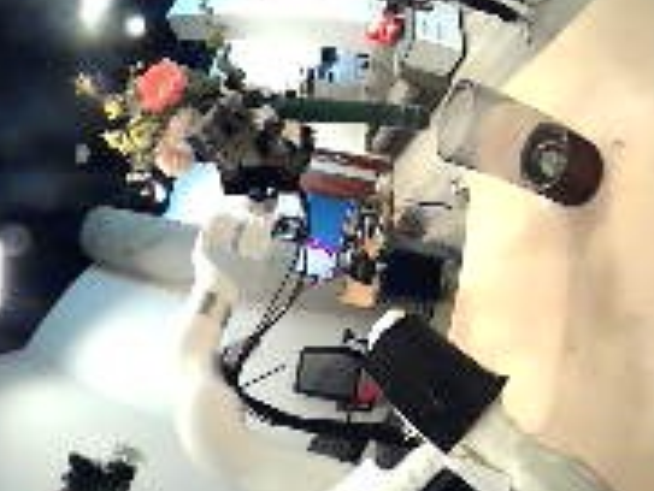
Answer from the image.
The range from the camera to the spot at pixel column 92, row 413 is 125 centimeters.
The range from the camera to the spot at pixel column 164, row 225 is 244 centimeters.
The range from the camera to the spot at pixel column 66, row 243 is 211 centimeters.
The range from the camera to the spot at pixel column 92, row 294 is 217 centimeters.
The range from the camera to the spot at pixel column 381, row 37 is 249 centimeters.
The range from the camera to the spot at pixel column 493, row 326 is 53 centimeters.
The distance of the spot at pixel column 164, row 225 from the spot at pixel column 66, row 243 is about 118 centimeters.
